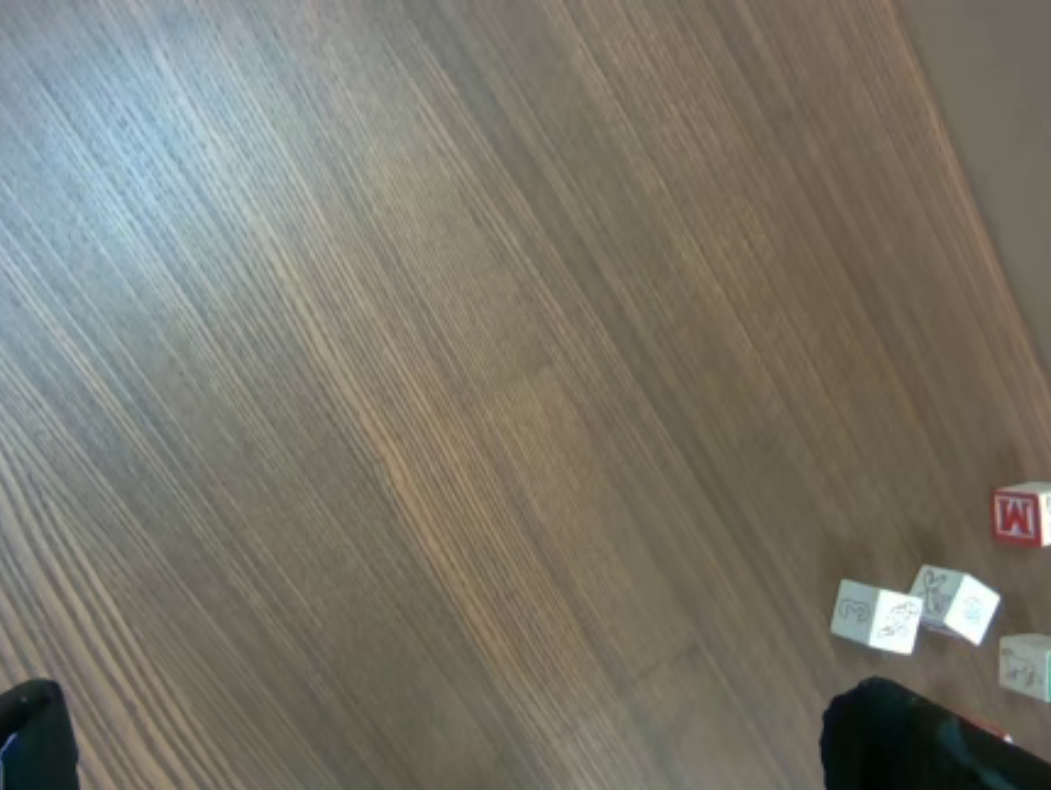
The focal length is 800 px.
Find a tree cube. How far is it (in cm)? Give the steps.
Position in the image: (1035, 509)
Edges: (1037, 483), (1037, 546)
Size in pixels = 546 - 483 = 63 px
True size ≈ 3.6 cm
Distance from the camera = focal length * true size / size in pixels = 800 * 3.6 / 63 = 45.7 cm
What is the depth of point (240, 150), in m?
0.341
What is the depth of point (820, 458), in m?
0.433
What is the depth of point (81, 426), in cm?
32.3
